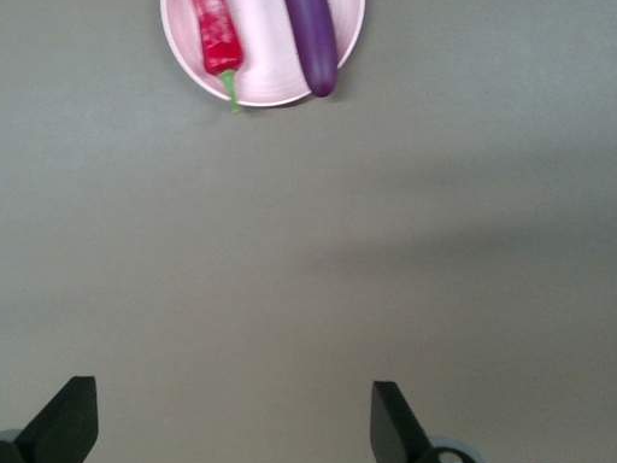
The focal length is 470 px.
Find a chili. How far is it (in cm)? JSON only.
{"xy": [210, 15], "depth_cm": 44.6}
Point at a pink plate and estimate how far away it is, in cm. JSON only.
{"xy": [263, 64], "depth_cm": 48.1}
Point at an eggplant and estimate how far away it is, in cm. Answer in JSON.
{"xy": [301, 4], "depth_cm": 42.3}
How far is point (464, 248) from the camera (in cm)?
51.3
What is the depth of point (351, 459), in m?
0.57
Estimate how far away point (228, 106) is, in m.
0.50
